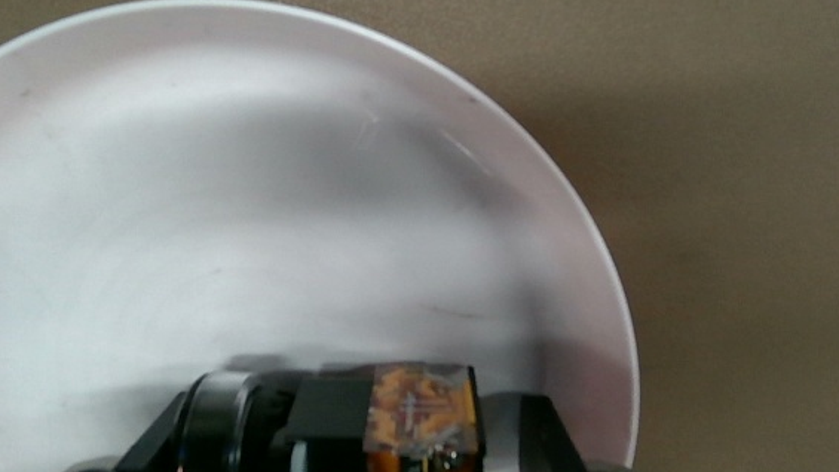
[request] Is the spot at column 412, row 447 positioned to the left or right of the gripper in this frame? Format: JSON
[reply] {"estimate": "right"}
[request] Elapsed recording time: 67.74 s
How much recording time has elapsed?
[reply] The elapsed recording time is 67.74 s.
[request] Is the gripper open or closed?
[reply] The gripper looks partly open rather than fully shut.
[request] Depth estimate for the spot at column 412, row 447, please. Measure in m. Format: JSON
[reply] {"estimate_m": 0.112}
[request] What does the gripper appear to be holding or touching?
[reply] a small clear-topped orange and black block
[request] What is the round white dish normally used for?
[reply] It is normally used for holding or serving food.
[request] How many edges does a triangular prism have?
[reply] nine edges
